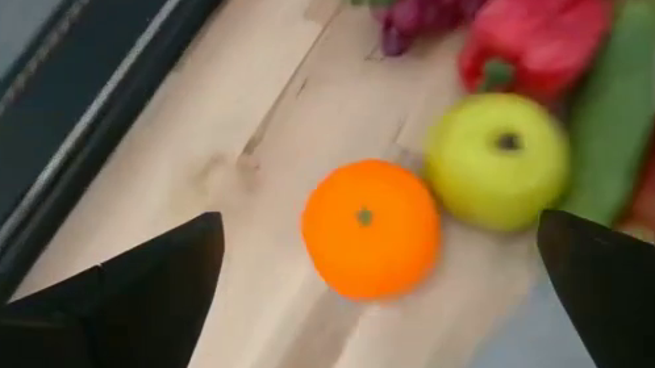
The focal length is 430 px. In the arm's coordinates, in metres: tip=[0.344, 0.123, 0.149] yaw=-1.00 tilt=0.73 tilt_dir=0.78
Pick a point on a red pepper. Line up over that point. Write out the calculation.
Red pepper: at (535, 34)
Where the gripper would land: (404, 274)
Gap right in the image ≈ 0.076 m
Gap up in the image ≈ 0.119 m
Image right, in the arm's axes = (cos(yaw), sin(yaw)) = (cos(-1.00), sin(-1.00)) = (0.540, -0.841)
Image up, in the arm's axes = (-sin(yaw), cos(yaw)) = (0.841, 0.540)
Move = gap right · image right + gap up · image up = 0.076 · (0.540, -0.841) + 0.119 · (0.841, 0.540) = (0.141, 0.000) m
Goal = tip + move = (0.344, 0.123) + (0.141, 0.000) = (0.485, 0.123) m
Distance to move = √(0.141² + 0.000²) = 0.141 m
Lined up already (within 0.02 m)? 0.141 ≥ 0.02, so no
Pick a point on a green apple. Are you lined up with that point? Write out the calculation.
Green apple: at (495, 159)
Where the gripper would land: (404, 274)
Gap right in the image ≈ 0.047 m
Gap up in the image ≈ 0.052 m
Image right, in the arm's axes = (cos(yaw), sin(yaw)) = (cos(-1.00), sin(-1.00)) = (0.540, -0.841)
Image up, in the arm's axes = (-sin(yaw), cos(yaw)) = (0.841, 0.540)
Move = gap right · image right + gap up · image up = 0.047 · (0.540, -0.841) + 0.052 · (0.841, 0.540) = (0.069, -0.011) m
Goal = tip + move = (0.344, 0.123) + (0.069, -0.011) = (0.413, 0.112) m
Distance to move = √(0.069² + (-0.011)²) = 0.070 m
Lined up (within 0.02 m)? 0.070 ≥ 0.02, so no
